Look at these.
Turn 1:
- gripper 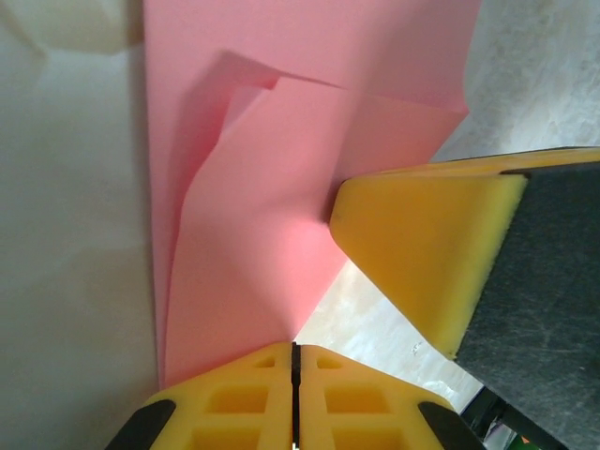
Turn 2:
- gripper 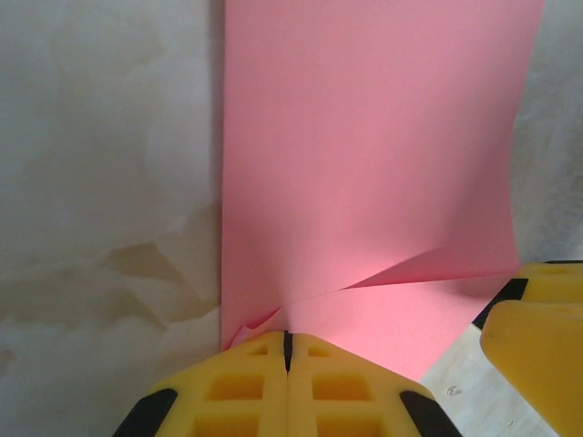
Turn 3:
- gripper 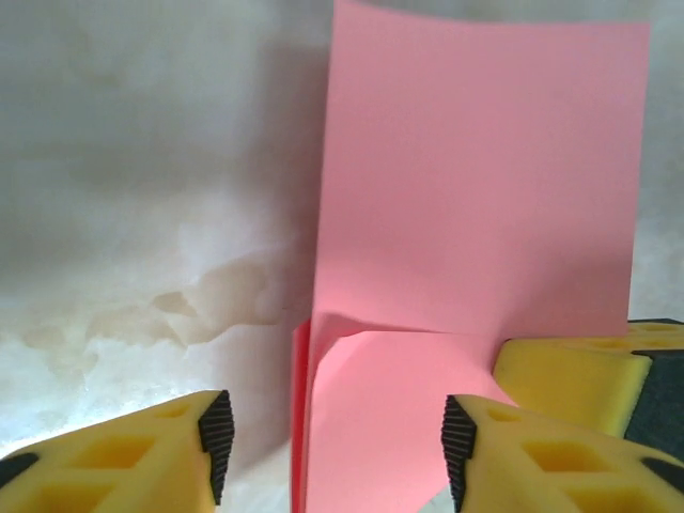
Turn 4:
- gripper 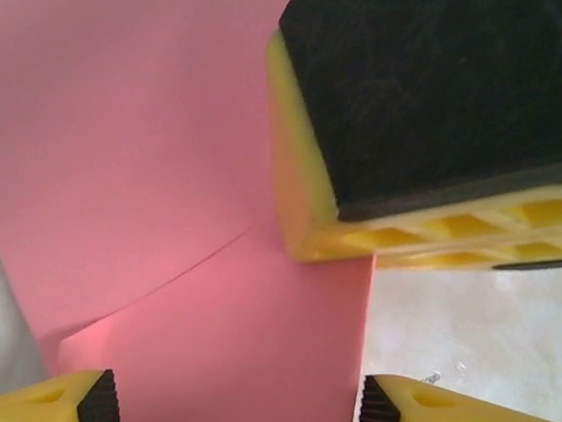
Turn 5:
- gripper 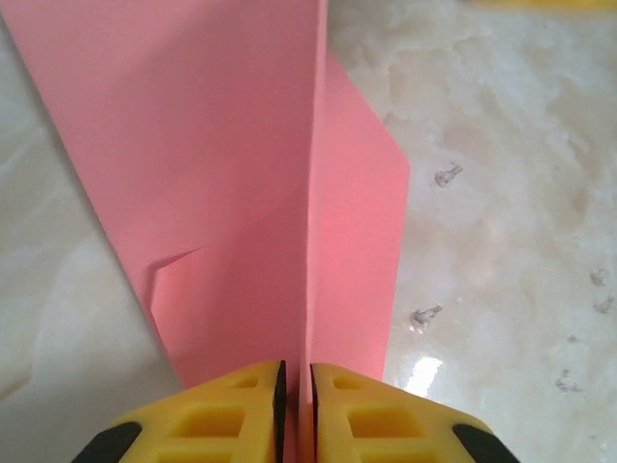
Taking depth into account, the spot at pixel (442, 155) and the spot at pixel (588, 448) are 10.6 centimetres apart.
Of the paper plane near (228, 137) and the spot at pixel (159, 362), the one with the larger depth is the paper plane near (228, 137).
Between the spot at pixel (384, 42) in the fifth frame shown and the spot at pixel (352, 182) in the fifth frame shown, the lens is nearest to the spot at pixel (352, 182) in the fifth frame shown.
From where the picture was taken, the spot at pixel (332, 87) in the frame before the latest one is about 7.0 centimetres away.
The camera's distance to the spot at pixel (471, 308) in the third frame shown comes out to 13.7 centimetres.
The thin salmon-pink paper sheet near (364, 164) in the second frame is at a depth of 9.1 centimetres.
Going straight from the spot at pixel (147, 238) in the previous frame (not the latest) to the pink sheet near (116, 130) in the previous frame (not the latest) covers 3.3 centimetres.
